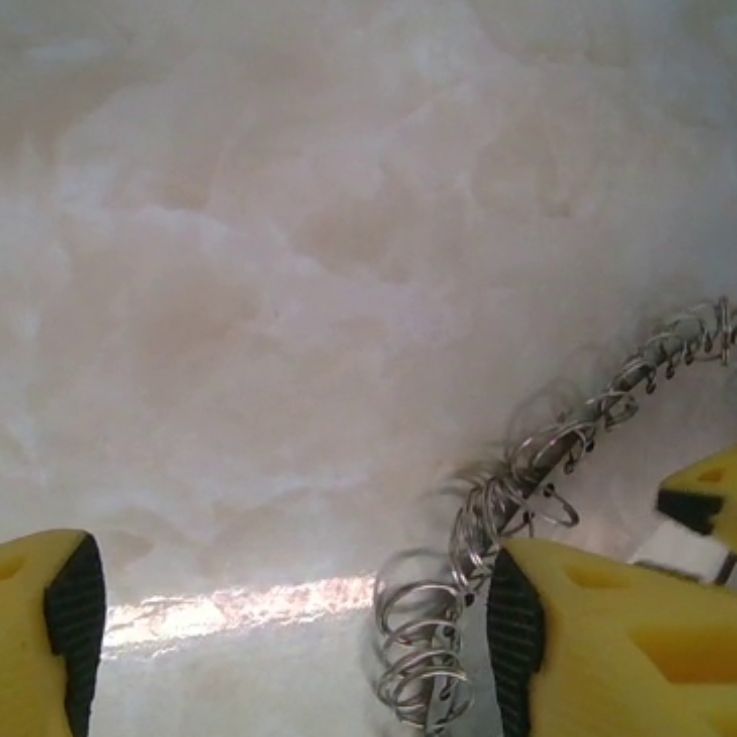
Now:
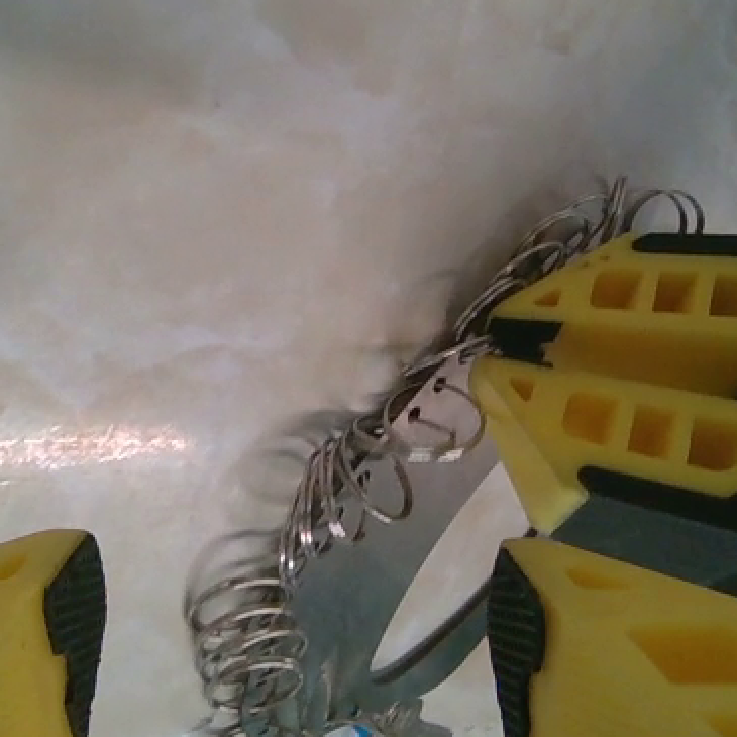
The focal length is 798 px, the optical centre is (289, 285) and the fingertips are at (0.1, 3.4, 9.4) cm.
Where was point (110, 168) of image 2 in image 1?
[206, 370]
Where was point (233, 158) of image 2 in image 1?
[295, 348]
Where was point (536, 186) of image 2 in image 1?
[569, 322]
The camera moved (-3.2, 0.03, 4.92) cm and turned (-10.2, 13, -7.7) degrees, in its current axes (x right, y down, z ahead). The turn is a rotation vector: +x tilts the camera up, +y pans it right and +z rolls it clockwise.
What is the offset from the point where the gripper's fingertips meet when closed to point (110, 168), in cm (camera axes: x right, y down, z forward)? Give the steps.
Match in image 1: (206, 370)
Lens distortion: small
With the camera's turn undone = (206, 370) rotated by (10.2, -13, 7.7) degrees = (14, 203)
Parallax in x = 14 - 110 = -96 px
Pixels from centre = 14 - 289 = -275 px
Depth = (focal length · move right - pixels from centre · move ahead) / parallax = (798 · (-3.2) - (-275) · 4.92) / (-96) = (-2553.6 - (-1353)) / (-96) = -1200.6 / (-96) = 12.5 cm
Right of the camera = (x - centre x) · depth / focal length = (110 - 289) · 12.5 / 798 = -2.8 cm
Down from the camera = (y - centre y) · depth / focal length = (168 - 285) · 12.5 / 798 = -1.8 cm
From the fingertips = (right, down, depth) - fingertips = (-2.8, -1.8, 12.5) - (0.1, 3.4, 9.4) = (-2.9, -5.2, 3.1) cm
Is that point where the fingertips would close? no
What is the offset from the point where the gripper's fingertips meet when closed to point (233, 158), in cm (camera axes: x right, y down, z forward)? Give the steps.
Match in image 1: (295, 348)
Lens distortion: small
With the camera's turn undone = (295, 348) rotated by (10.2, -13, 7.7) degrees = (112, 193)
Parallax in x = 112 - 233 = -121 px
Pixels from centre = 112 - 289 = -177 px
Depth = (focal length · move right - pixels from centre · move ahead) / parallax = (798 · (-3.2) - (-177) · 4.92) / (-121) = (-2553.6 - (-870.84)) / (-121) = -1682.76 / (-121) = 13.9 cm
Right of the camera = (x - centre x) · depth / focal length = (233 - 289) · 13.9 / 798 = -1.0 cm
Down from the camera = (y - centre y) · depth / focal length = (158 - 285) · 13.9 / 798 = -2.2 cm
From the fingertips = (right, down, depth) - fingertips = (-1.0, -2.2, 13.9) - (0.1, 3.4, 9.4) = (-1.1, -5.6, 4.5) cm
Is that point where the fingertips would close? no
